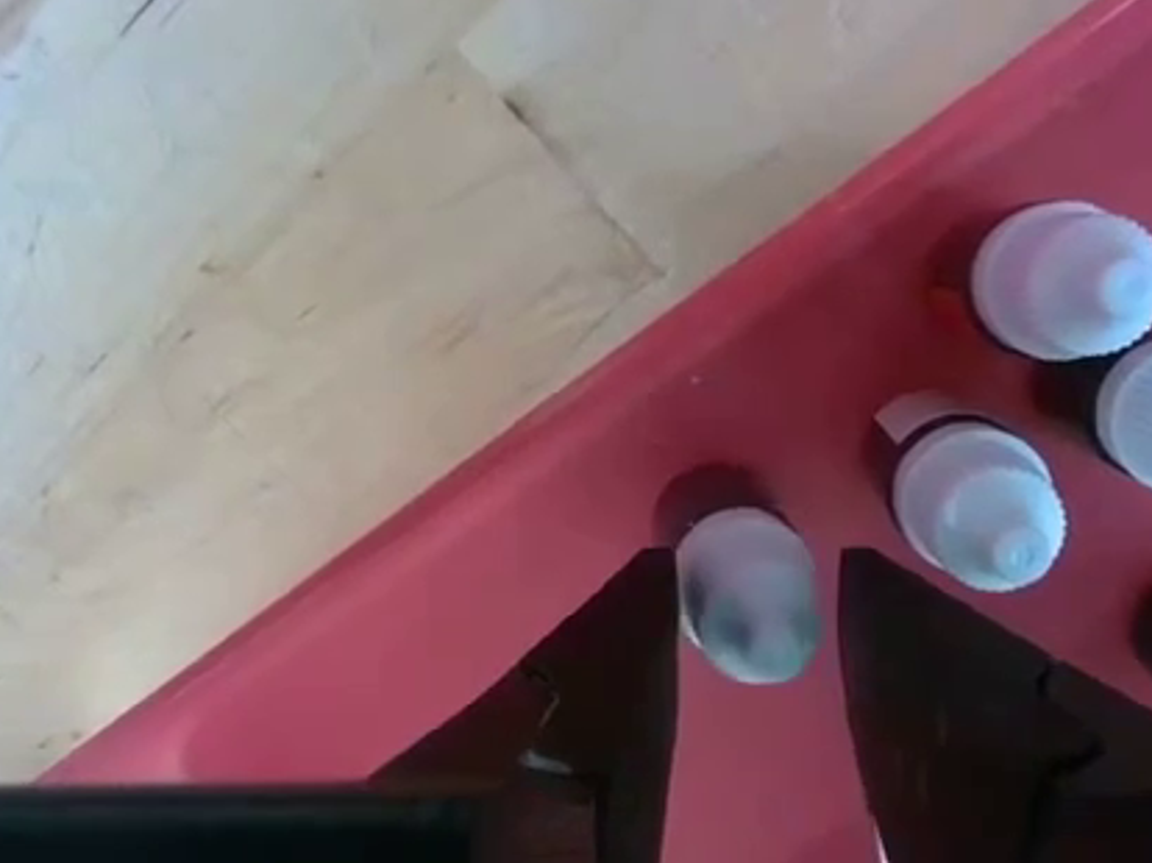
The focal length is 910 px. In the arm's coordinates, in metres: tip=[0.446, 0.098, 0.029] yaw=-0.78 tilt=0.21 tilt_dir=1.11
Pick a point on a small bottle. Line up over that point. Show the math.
Small bottle: at (975, 494)
Going straight down, the gripper lands at: (775, 599)
Gap right in the picture ~ 0.021 m
Gap up in the picture ~ 0.015 m
Picture right, in the arm's axes = (cos(yaw), sin(yaw)) = (cos(-0.78), sin(-0.78)) = (0.711, -0.703)
Picture up, in the arm's axes = (-sin(yaw), cos(yaw)) = (0.703, 0.711)
Move = gap right * picture right + gap up * picture up = 0.021 * (0.711, -0.703) + 0.015 * (0.703, 0.711) = (0.025, -0.004) m
Target = tip + move = (0.446, 0.098) + (0.025, -0.004) = (0.471, 0.094) m
Length of the move = sqrt(0.025**2 + (-0.004)**2) = 0.025 m
Already lined up (within 0.02 m)? 0.025 >= 0.02, so no
